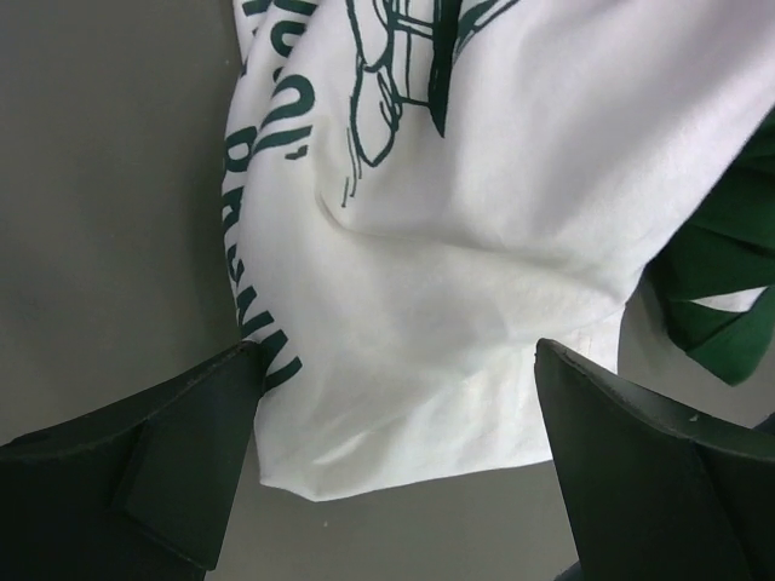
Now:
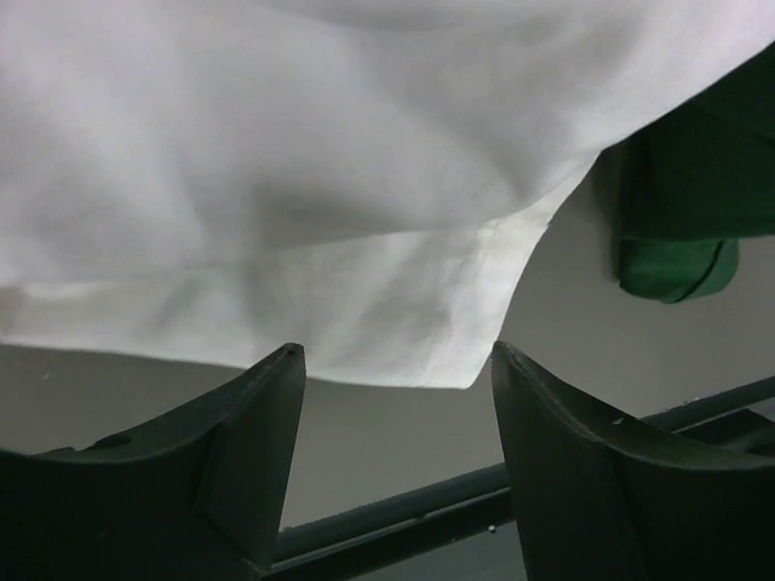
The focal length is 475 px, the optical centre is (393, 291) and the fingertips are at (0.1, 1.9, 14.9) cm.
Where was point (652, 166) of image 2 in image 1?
[671, 261]
